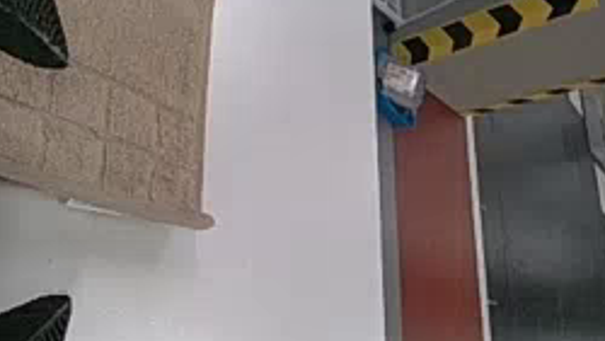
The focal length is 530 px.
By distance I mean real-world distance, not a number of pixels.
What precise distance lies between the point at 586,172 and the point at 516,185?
271.0 centimetres

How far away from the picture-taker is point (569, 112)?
5631 mm

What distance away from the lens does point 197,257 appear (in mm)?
287

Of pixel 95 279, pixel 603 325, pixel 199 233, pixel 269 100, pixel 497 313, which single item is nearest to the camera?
pixel 95 279

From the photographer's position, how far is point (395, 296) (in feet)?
6.972

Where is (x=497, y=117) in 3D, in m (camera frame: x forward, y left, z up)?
(3.594, -1.292, 0.354)

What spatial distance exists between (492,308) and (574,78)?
1.267 meters

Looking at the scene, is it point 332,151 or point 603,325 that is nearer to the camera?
point 332,151

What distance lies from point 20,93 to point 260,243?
0.550ft

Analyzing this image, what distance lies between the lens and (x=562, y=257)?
436.7cm

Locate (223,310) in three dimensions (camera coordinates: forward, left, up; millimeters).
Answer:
(295, 45, -80)

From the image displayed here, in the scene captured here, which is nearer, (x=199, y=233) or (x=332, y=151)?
(x=199, y=233)

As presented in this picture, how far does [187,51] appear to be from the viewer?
284mm

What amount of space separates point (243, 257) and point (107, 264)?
0.090 m

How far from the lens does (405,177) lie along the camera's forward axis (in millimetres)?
2360

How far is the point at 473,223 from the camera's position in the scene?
2.921m

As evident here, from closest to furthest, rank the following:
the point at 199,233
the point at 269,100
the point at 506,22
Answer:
the point at 199,233 → the point at 269,100 → the point at 506,22

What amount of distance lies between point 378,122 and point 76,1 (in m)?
2.045

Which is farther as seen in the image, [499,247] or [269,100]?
[499,247]

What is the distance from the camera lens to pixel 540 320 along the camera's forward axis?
3.596 meters

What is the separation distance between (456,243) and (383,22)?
3.773 ft

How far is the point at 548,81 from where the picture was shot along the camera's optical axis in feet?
8.353

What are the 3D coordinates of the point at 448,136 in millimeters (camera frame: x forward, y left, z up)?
(2854, -773, 179)
